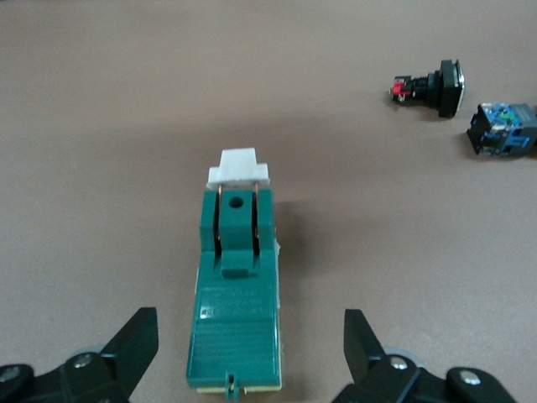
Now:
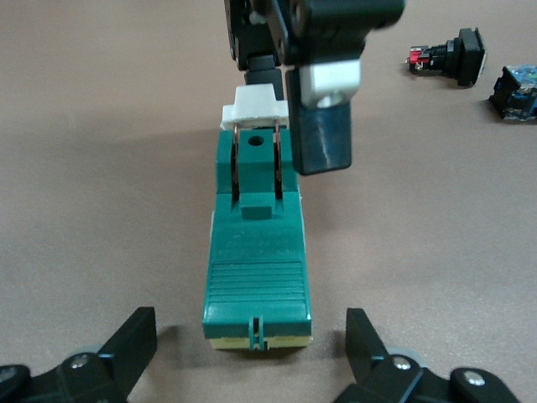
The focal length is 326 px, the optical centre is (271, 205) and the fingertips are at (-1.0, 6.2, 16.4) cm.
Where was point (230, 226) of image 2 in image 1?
[212, 284]
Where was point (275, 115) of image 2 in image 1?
[255, 178]
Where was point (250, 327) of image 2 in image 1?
[226, 382]
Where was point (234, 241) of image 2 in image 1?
[215, 299]
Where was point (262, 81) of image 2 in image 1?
[245, 146]
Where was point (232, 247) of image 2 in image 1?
[212, 305]
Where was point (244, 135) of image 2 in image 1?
[226, 196]
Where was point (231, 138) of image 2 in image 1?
[214, 199]
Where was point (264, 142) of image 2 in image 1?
[244, 203]
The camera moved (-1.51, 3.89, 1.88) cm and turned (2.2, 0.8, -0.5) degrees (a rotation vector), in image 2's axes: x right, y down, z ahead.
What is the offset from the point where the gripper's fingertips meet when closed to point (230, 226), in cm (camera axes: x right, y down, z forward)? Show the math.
Match in image 1: (212, 284)
Lens distortion: small
With the camera's turn undone = (212, 284) rotated by (-2.2, -0.8, 0.5) degrees = (206, 297)
Shift in y = 297 - 226 = 71 px
Pixels from centre = 297 - 205 = 92 px
Depth = (focal length × move down - pixels from centre × move ahead) / shift = (326 × 3.89 - 92 × 1.88) / 71 = (1268.14 - 172.96) / 71 = 1095.18 / 71 = 15.4 cm
Right of the camera = (x - centre x) × depth / focal length = (230 - 271) × 15.4 / 326 = -1.9 cm
Down from the camera = (y - centre y) × depth / focal length = (226 - 205) × 15.4 / 326 = 1.0 cm
Offset = (right, down, depth) - fingertips = (-1.9, 1.0, 15.4) - (-1.0, 6.2, 16.4) = (-0.9, -5.2, -1.0) cm
If I closed now, would that point be between the fingertips? no
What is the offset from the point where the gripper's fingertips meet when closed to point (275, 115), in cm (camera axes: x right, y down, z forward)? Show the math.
Match in image 1: (255, 178)
Lens distortion: small
With the camera's turn undone = (255, 178) rotated by (-2.2, -0.8, 0.5) degrees = (251, 190)
Shift in y = 190 - 115 = 75 px
Pixels from centre = 190 - 205 = -15 px
Depth = (focal length × move down - pixels from centre × move ahead) / shift = (326 × 3.89 - (-15) × 1.88) / 75 = (1268.14 - (-28.2)) / 75 = 1296.34 / 75 = 17.3 cm
Right of the camera = (x - centre x) × depth / focal length = (275 - 271) × 17.3 / 326 = 0.2 cm
Down from the camera = (y - centre y) × depth / focal length = (115 - 205) × 17.3 / 326 = -4.8 cm
Offset = (right, down, depth) - fingertips = (0.2, -4.8, 17.3) - (-1.0, 6.2, 16.4) = (1.2, -11.0, 0.9) cm
If I closed now, would that point be between the fingertips? no
